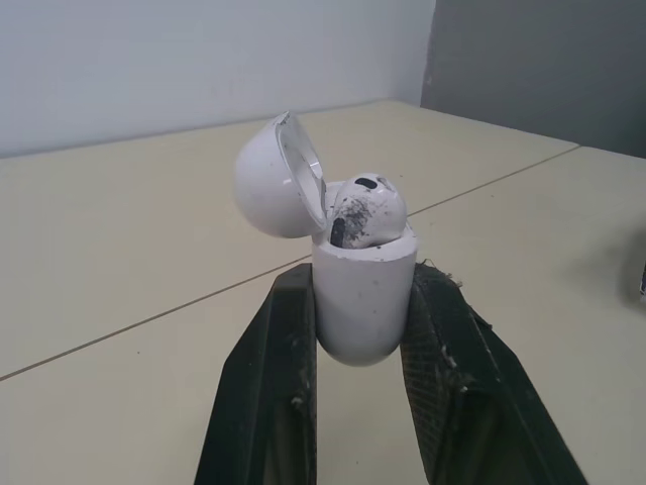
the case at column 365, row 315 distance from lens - 7.4 cm
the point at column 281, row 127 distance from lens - 7.0 cm
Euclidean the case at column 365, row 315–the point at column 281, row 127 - 3.7 cm
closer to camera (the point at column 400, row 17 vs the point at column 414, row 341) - The point at column 414, row 341
